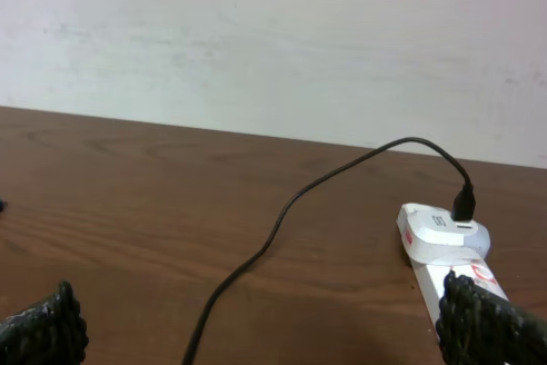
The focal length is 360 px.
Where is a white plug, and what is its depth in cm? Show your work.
Location: (443, 242)
Endpoints: (437, 264), (447, 211)
Size in pixels = sqrt((447 - 437)^2 + (264 - 211)^2) = 54 px
Actual size ≈ 4.9 cm
Distance from the camera = focal length * actual size / size in pixels = 360 * 4.9 / 54 = 32.7 cm
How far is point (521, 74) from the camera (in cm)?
52.1
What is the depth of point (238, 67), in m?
0.574
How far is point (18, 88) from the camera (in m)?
0.645
